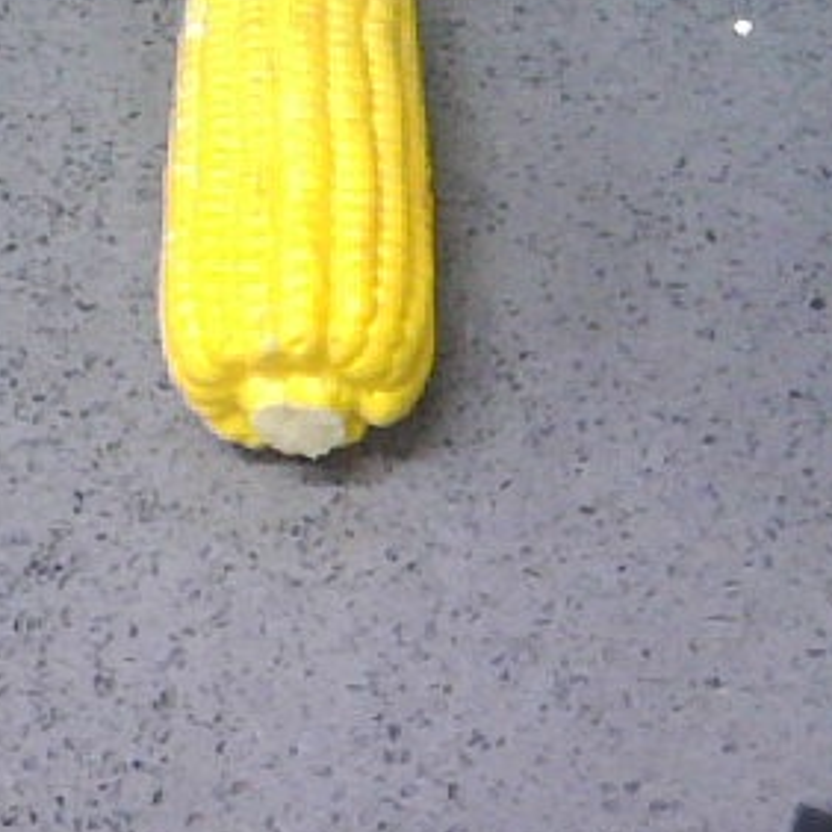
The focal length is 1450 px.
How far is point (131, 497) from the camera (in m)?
0.280
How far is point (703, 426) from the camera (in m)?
0.293
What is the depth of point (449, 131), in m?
0.327
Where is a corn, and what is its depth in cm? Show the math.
Position in the image: (299, 187)
Edge pixels: (166, 181), (429, 181)
Size in the image = 429 − 166 = 263 px
Actual size ≈ 4.9 cm
Depth = focal length × actual size / size in the image = 1450 × 4.9 / 263 = 27.0 cm
